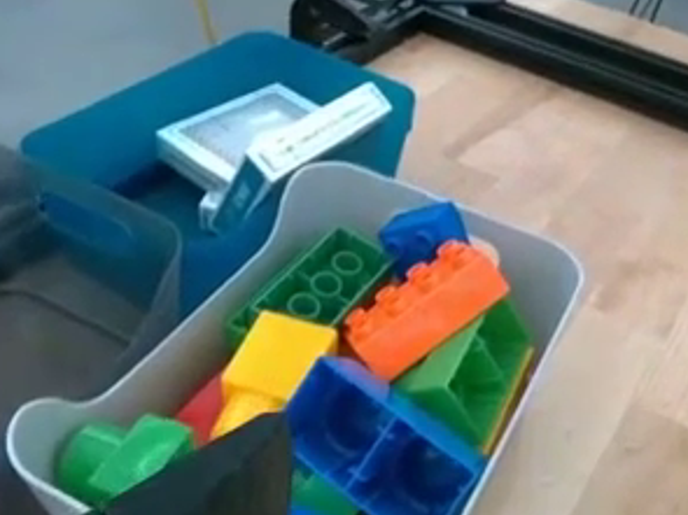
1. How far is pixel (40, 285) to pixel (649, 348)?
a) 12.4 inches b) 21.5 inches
a
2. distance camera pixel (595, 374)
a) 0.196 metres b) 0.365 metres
b
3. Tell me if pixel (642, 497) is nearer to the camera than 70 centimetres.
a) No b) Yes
b
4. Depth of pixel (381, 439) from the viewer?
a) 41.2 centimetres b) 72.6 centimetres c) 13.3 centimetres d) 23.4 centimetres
d
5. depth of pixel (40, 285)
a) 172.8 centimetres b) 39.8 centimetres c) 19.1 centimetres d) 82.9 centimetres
b
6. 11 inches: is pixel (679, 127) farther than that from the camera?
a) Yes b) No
a
